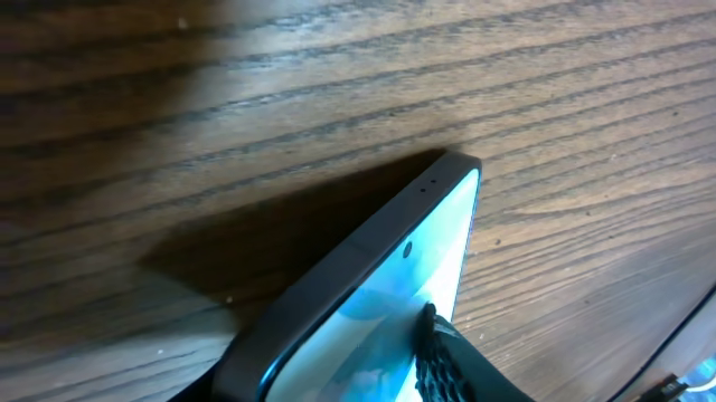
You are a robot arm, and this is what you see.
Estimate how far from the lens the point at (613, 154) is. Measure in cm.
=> ~12.9 centimetres
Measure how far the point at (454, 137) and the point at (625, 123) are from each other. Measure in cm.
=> ~7.5 centimetres
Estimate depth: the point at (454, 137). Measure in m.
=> ~0.091 metres
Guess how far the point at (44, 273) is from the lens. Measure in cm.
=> ~6.4 centimetres
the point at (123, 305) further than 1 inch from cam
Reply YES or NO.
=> YES
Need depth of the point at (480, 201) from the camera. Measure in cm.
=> ~10.8 centimetres
